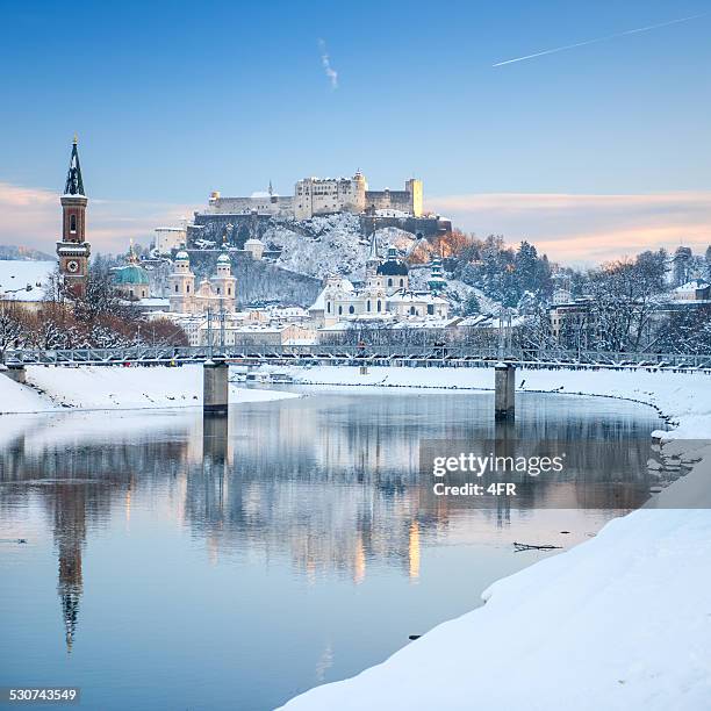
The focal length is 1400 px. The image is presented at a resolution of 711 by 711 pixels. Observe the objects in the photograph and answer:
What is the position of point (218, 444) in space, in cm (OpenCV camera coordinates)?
(-553, 360, 5684)

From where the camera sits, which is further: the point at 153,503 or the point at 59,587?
the point at 153,503

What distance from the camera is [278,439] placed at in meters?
59.4

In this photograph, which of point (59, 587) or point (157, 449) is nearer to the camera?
point (59, 587)

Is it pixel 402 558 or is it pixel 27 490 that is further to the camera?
pixel 27 490

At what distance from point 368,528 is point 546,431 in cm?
3112

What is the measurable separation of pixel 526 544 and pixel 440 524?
3.72 meters

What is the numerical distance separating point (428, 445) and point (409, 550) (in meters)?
26.0

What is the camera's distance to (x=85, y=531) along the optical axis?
33.5 metres

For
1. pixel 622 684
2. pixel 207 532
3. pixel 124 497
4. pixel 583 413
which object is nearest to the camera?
pixel 622 684

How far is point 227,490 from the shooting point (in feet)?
136

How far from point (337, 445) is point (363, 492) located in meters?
15.3

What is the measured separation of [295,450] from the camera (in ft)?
177

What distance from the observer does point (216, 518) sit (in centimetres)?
3566

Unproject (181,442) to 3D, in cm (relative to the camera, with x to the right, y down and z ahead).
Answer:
(-713, 355, 5759)

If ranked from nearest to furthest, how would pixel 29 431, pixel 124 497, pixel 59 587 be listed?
pixel 59 587, pixel 124 497, pixel 29 431

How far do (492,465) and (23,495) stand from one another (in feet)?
56.7

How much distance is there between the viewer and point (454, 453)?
178 feet

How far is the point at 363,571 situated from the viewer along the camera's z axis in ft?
91.7

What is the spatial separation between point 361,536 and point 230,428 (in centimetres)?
3458

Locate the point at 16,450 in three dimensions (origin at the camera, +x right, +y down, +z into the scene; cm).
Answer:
(-1258, 352, 5212)

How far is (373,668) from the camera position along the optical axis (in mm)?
19344

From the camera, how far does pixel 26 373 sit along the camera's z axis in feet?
261
